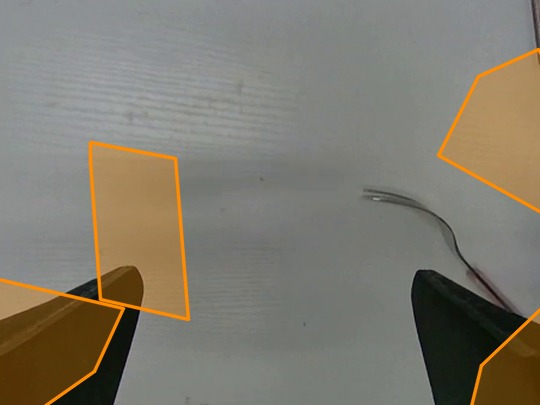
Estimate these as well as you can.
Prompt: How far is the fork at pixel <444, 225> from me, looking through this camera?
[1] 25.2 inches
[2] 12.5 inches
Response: 2

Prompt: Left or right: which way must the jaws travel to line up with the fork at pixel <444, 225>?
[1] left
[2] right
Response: 2

